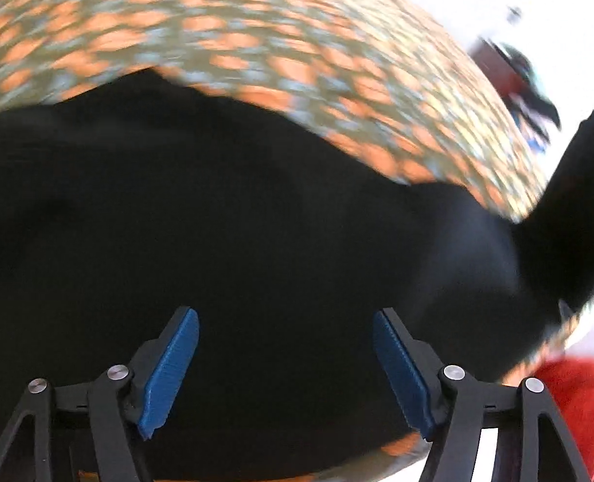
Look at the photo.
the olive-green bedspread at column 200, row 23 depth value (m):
0.26
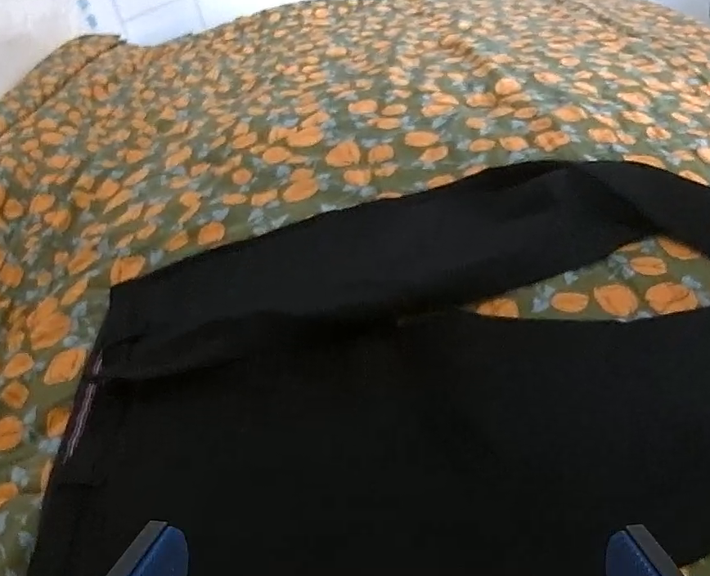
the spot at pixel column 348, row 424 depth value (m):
0.33
